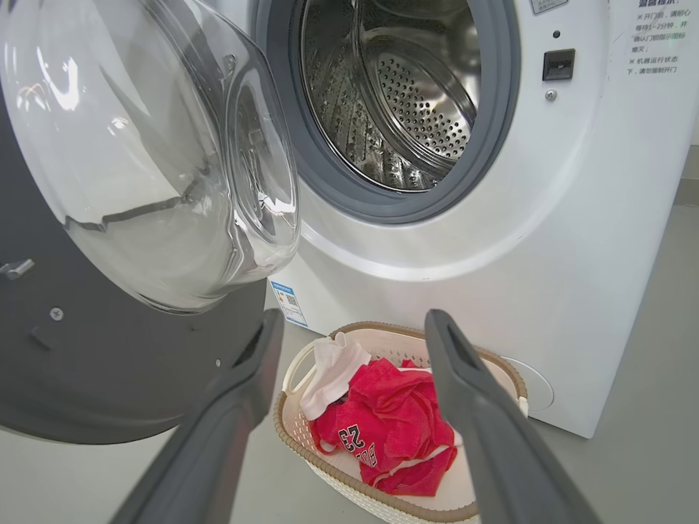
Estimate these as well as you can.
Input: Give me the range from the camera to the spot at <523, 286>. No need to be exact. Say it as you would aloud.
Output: Thirty-nine centimetres.
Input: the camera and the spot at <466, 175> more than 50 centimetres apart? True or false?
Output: False.
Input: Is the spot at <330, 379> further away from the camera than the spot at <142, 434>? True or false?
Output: True.
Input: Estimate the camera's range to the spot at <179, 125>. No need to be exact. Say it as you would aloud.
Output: Twenty-four centimetres.
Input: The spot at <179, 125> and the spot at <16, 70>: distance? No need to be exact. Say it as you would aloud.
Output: Eight centimetres.
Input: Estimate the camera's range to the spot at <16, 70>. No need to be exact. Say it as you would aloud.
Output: Eighteen centimetres.
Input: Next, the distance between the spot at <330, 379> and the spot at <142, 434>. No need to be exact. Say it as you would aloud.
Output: Twenty-seven centimetres.
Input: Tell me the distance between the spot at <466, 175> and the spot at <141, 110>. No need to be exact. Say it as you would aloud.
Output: Twenty-nine centimetres.
